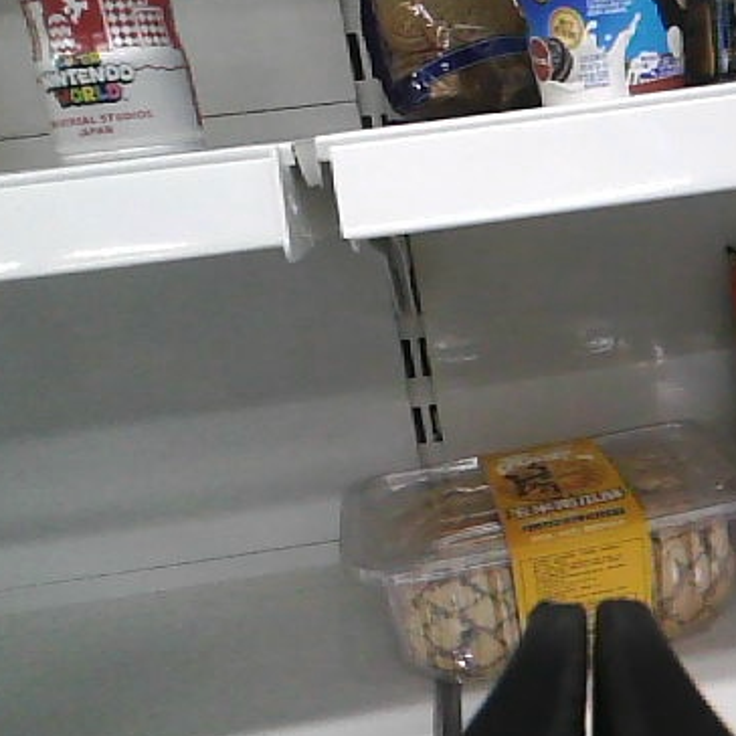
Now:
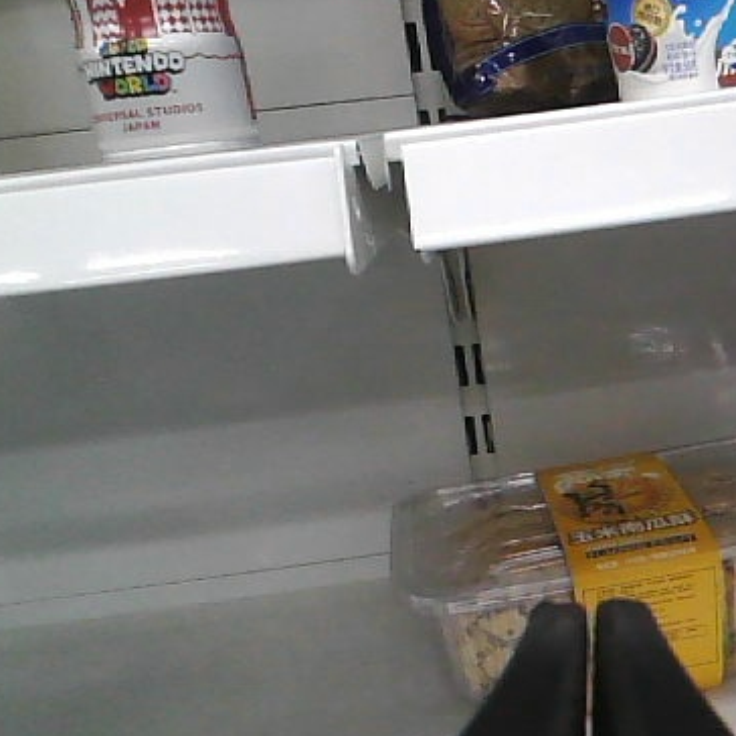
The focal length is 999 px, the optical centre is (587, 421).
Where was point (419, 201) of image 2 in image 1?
[346, 196]
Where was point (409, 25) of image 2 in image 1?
[350, 35]
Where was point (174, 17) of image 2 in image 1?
[124, 32]
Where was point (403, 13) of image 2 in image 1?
[344, 24]
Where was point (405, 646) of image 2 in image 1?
[356, 625]
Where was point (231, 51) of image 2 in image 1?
[178, 63]
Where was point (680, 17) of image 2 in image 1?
[592, 32]
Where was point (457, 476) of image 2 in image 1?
[405, 462]
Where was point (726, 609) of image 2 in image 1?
[655, 578]
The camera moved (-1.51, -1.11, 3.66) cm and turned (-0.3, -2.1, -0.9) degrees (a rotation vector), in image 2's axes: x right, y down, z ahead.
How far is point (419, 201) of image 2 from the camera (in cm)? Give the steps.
Same point in image 1: (346, 196)
Lens distortion: small
With the camera's turn undone = (346, 196) rotated by (0.3, 2.1, 0.9) degrees = (388, 189)
Parallax in x = 388 - 419 = -31 px
Pixels from centre = 388 - 587 = -199 px
Depth = (focal length * move right - pixels from centre * move ahead) / parallax = (999 * (-1.51) - (-199) * 3.66) / (-31) = (-1508.49 - (-728.34)) / (-31) = -780.15 / (-31) = 25.2 cm
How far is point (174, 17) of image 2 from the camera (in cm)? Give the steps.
Same point in image 1: (124, 32)
Lens distortion: small
With the camera's turn undone = (124, 32) rotated by (0.3, 2.1, 0.9) degrees = (173, 25)
Parallax in y = 25 - 17 = 8 px, too small to triangulate
Estimated depth: about 31.5 cm
